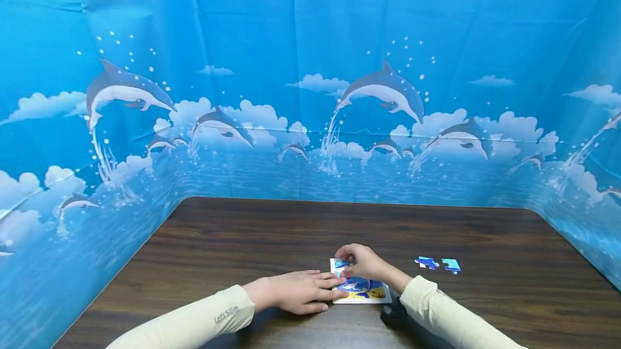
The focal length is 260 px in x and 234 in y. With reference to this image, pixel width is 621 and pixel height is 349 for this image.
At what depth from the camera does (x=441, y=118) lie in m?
0.581

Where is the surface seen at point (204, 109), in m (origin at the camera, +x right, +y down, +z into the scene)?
(-0.255, -0.176, 0.636)

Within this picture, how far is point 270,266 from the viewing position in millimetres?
573

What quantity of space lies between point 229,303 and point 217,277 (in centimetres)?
19.4

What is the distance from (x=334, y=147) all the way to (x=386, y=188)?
19.9 cm

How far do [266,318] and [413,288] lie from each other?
26.1 cm

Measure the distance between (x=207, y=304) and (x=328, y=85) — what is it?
0.494 metres

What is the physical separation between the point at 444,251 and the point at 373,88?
434mm

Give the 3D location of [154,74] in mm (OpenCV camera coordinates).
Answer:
(-344, -247, 582)

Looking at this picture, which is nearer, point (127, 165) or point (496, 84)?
point (496, 84)

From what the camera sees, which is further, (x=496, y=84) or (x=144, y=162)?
(x=144, y=162)

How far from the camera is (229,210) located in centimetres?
78.5

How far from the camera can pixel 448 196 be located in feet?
2.349

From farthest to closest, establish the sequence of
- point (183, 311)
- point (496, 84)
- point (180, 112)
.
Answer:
point (180, 112), point (496, 84), point (183, 311)

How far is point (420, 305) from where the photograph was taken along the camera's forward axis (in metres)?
0.388

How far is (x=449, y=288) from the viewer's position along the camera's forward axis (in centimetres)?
50.7

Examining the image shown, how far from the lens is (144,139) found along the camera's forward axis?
0.617 meters

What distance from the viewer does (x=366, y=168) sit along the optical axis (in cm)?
68.7

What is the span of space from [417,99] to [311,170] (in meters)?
0.317

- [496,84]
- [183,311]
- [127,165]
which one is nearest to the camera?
[183,311]

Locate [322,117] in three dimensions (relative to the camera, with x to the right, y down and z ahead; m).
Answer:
(0.029, -0.149, 0.612)

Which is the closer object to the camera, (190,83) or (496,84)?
(496,84)

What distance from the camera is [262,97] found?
1.967 ft
